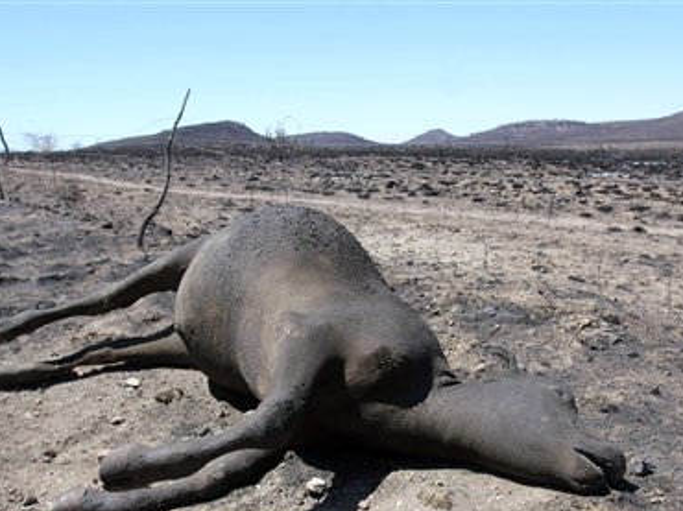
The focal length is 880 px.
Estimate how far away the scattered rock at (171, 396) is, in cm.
644.1
